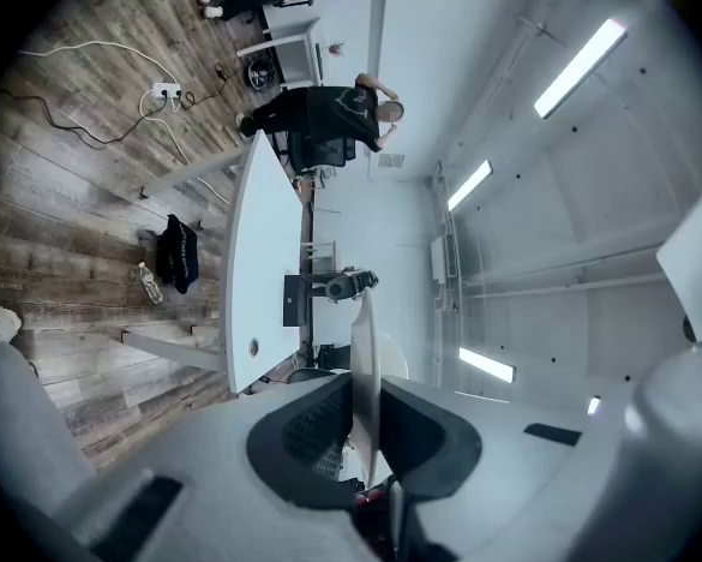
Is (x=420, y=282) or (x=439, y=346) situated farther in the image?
(x=420, y=282)

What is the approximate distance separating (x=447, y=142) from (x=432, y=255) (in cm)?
231.8

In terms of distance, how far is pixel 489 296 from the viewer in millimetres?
2542

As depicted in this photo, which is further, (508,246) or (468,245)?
(468,245)

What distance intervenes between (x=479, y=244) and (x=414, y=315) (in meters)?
1.918

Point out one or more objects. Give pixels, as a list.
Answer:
- plate (365, 366)

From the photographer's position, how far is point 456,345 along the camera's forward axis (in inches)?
126.29

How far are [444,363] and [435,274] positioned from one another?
1856 millimetres

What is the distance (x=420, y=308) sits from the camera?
3.721 metres

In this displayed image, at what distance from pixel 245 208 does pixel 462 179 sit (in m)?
3.861

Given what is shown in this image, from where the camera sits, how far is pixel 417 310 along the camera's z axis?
12.190 ft

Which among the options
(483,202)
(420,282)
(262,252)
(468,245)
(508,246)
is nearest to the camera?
(262,252)

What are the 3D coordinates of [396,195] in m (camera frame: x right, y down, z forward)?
(1.087, -2.086, 4.076)

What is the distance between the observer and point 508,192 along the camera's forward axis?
194.8 centimetres

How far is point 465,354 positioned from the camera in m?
2.362

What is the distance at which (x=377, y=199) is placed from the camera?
407.1cm

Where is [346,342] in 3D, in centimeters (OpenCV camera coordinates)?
(-10.7, 130.1, 367.9)

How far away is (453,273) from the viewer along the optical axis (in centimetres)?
301.0
